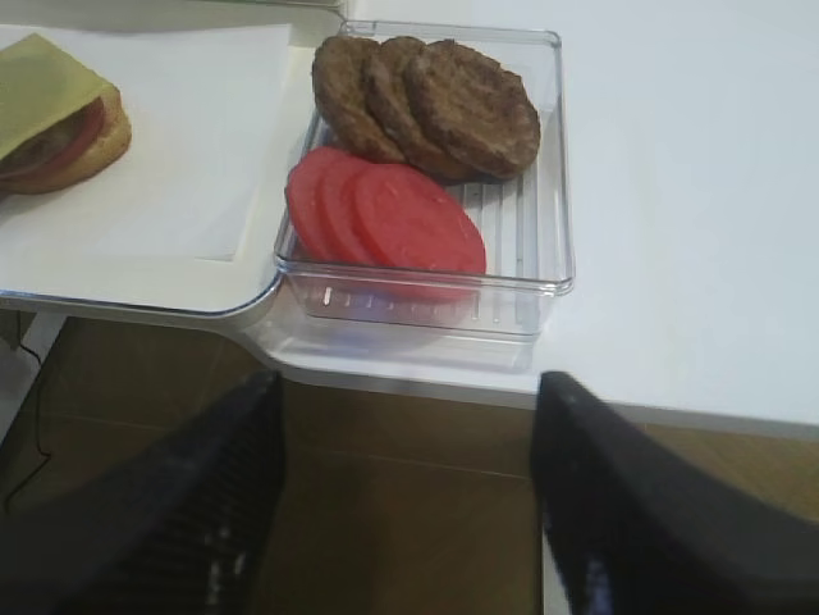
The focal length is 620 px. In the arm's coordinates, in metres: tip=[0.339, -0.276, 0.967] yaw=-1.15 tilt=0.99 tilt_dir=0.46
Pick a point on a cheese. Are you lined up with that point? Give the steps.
Cheese: pixel (46, 86)
Spot straight below the gripper: (429, 576)
Offset right in the picture ≈ -0.211 m
Offset up in the picture ≈ 0.250 m
Picture right, in the arm's axes = (cos(yaw), sin(yaw)) = (cos(-1.15), sin(-1.15)) = (0.408, -0.913)
Picture up, in the arm's axes = (-sin(yaw), cos(yaw)) = (0.913, 0.408)
Move = offset right × picture right + offset up × picture up = -0.211 × (0.408, -0.913) + 0.250 × (0.913, 0.408) = (0.142, 0.295) m
New position = tip + move = (0.339, -0.276) + (0.142, 0.295) = (0.481, 0.019) m
Length of the move = √(0.142² + 0.295²) = 0.327 m
Lined up (within 0.02 m)? 0.327 ≥ 0.02, so no
